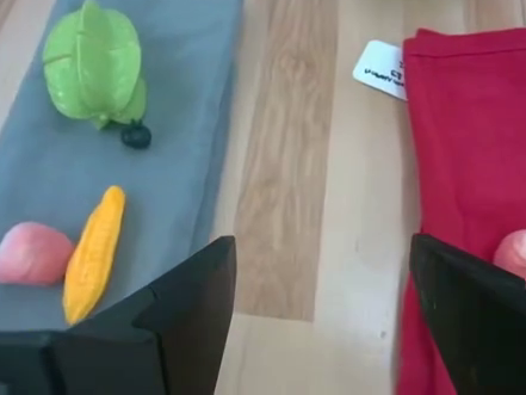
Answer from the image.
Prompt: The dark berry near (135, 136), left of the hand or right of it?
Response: left

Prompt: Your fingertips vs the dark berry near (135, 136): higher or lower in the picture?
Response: lower

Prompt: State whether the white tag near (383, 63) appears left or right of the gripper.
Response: right

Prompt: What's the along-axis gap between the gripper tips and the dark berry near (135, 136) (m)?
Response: 0.105

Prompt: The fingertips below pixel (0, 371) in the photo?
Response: no

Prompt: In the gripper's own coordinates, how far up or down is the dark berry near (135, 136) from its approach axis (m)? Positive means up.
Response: +0.006

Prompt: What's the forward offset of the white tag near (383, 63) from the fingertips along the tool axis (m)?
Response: 0.164

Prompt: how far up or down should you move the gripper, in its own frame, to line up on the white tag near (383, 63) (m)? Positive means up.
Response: +0.040

